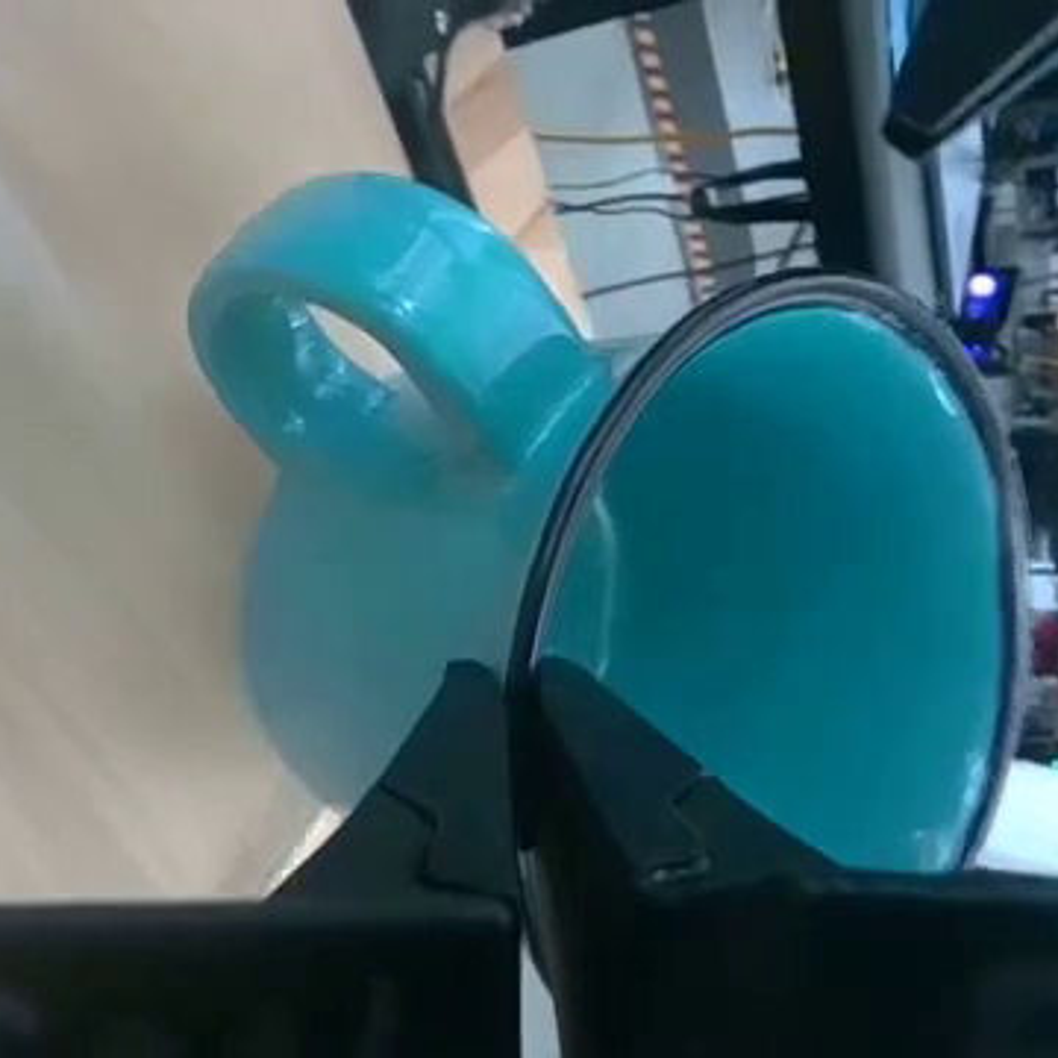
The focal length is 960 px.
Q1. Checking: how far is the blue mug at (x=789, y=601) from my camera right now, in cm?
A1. 16.7 cm

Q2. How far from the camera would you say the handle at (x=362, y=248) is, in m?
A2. 0.118 m

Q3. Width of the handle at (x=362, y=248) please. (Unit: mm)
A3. 49 mm

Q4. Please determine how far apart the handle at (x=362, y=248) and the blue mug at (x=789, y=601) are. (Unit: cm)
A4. 9.9 cm

